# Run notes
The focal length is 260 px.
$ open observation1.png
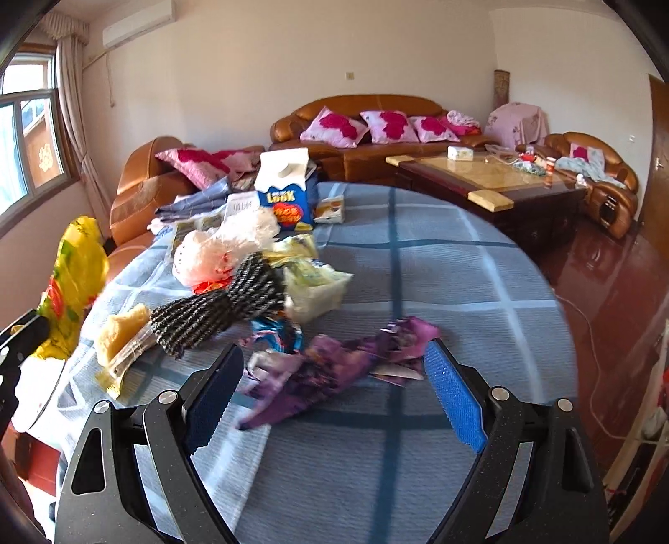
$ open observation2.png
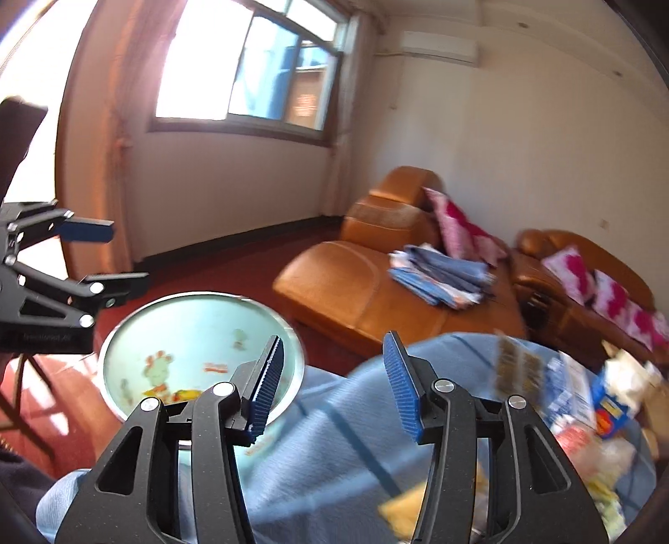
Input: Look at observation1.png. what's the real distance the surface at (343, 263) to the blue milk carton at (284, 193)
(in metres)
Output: Roughly 0.134 meters in a straight line.
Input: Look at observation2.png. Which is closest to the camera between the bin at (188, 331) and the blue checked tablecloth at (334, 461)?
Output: The nearer one is the blue checked tablecloth.
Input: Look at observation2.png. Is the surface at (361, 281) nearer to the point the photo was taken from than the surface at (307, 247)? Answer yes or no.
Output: Yes
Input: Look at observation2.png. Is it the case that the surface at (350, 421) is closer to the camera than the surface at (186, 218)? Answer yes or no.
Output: Yes
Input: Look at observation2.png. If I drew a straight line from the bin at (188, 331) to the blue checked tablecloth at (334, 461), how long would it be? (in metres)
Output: Somewhere around 0.271 meters.
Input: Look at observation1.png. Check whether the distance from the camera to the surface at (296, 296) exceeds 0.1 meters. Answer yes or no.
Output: Yes
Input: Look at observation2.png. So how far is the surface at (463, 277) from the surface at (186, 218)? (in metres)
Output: Estimated: 1.589 meters.
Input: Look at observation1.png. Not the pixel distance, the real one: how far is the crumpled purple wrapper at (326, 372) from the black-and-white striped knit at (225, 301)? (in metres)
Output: Looks like 0.093 meters.
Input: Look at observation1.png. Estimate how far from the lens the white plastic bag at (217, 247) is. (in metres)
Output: Approximately 0.223 meters.
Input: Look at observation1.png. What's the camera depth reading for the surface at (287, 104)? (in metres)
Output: 2.209 meters.
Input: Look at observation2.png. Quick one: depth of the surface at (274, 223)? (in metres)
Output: Around 2.240 meters.
